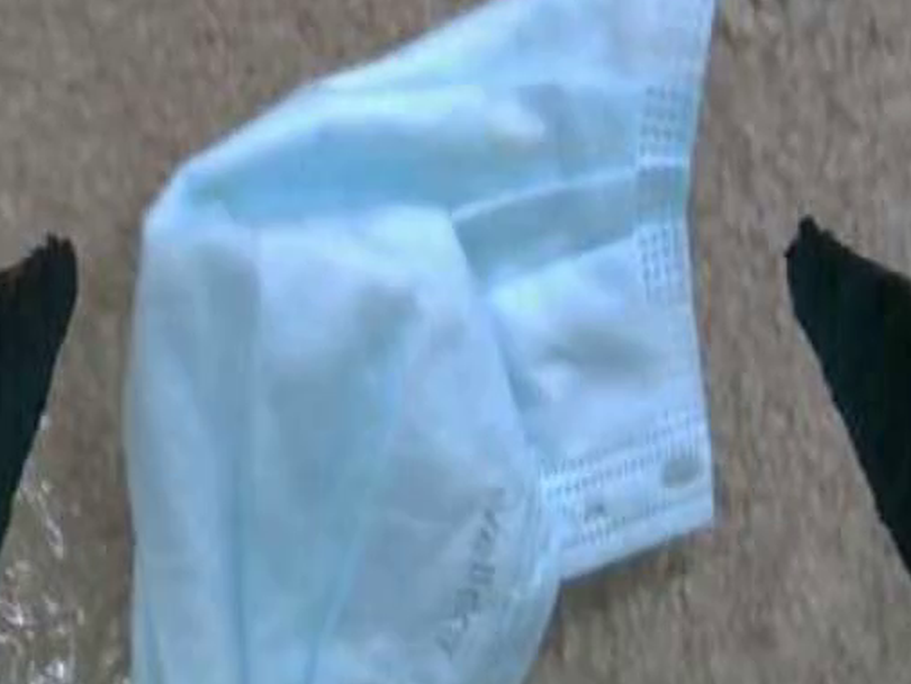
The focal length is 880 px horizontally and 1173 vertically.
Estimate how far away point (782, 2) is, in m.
0.18
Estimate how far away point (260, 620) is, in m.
0.15
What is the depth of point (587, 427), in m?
0.16
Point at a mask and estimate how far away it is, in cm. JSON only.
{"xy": [420, 396], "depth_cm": 14.5}
